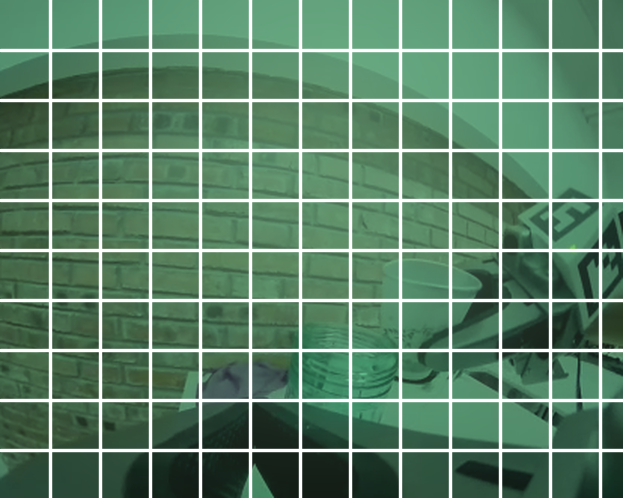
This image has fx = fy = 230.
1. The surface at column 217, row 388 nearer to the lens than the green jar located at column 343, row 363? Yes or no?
No
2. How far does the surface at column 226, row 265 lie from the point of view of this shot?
Roughly 44.9 cm
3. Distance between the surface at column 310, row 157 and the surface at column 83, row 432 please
Roughly 93.9 cm
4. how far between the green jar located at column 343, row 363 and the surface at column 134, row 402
Roughly 57.5 cm
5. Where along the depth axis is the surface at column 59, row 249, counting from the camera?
Roughly 31.1 cm
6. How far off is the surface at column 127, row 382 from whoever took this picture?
Roughly 35.2 cm
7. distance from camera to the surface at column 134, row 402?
Roughly 35.3 cm
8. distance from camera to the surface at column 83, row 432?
Roughly 28.2 cm
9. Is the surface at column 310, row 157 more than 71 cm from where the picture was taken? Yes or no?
No
